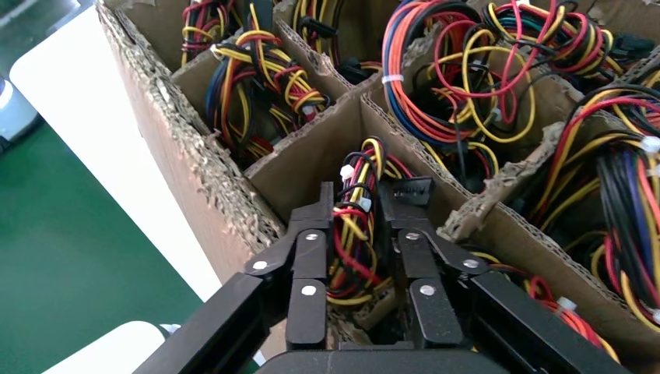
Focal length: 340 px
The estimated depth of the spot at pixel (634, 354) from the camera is 0.140 m.
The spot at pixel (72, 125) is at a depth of 0.573 m.
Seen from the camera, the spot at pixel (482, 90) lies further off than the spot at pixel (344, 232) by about 0.052 m.
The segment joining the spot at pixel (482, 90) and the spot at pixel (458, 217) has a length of 0.082 m.
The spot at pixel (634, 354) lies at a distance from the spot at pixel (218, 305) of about 0.168 m.
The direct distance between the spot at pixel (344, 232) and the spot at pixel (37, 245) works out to 1.546 m.
